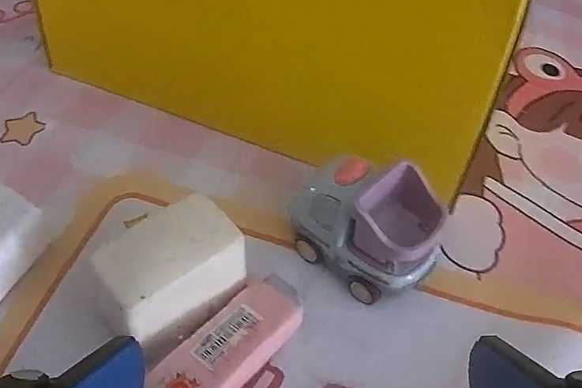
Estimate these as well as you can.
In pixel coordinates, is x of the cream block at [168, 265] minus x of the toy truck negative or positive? negative
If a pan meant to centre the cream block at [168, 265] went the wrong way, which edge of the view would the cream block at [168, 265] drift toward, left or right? left
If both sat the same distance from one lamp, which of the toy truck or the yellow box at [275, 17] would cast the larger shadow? the yellow box
